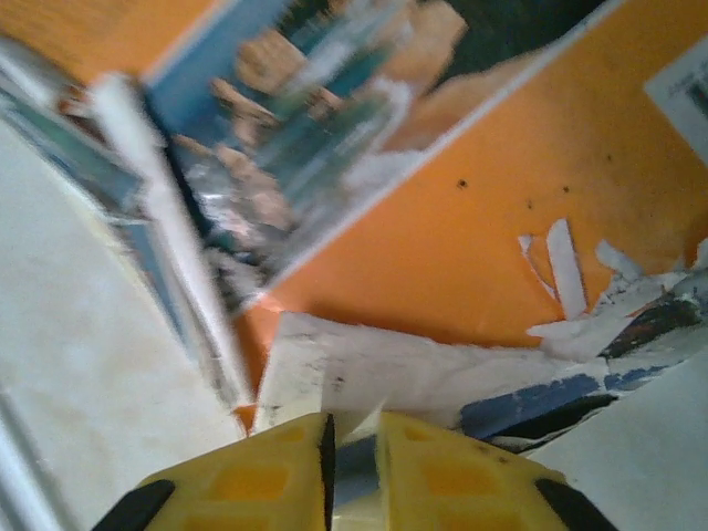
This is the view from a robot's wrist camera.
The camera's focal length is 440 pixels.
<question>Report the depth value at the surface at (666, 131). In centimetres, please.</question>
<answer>8.5 cm</answer>
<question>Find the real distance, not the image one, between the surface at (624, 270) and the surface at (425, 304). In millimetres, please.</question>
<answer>42 mm</answer>
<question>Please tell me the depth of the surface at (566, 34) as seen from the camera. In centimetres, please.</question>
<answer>8.6 cm</answer>
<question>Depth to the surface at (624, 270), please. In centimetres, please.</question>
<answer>9.0 cm</answer>
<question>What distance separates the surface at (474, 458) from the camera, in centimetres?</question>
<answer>7.1 cm</answer>
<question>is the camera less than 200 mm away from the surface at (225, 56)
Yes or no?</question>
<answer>yes</answer>
